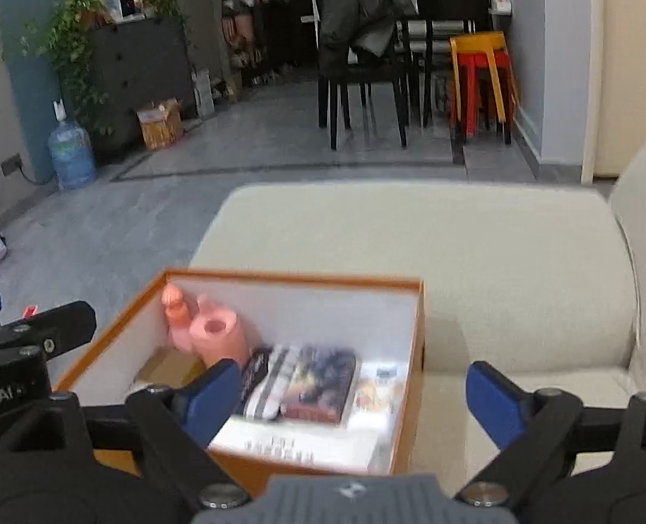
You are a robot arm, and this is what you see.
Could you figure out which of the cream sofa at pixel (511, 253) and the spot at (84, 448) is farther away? the cream sofa at pixel (511, 253)
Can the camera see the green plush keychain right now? no
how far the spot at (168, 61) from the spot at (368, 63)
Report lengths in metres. 1.91 m
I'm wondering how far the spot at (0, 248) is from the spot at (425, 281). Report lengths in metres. 2.26 m
